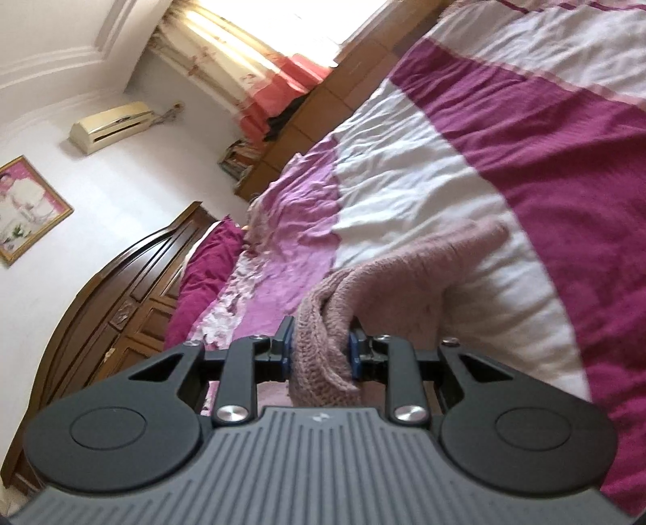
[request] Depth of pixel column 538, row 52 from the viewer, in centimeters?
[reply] around 30.6 cm
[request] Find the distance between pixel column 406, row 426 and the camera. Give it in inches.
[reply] around 2.1 in
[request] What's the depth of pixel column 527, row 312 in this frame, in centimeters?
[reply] around 18.0 cm
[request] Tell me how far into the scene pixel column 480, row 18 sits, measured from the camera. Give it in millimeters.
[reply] around 505 mm
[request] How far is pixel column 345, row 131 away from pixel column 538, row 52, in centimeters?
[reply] around 68.9 cm
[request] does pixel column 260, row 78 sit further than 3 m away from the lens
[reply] no
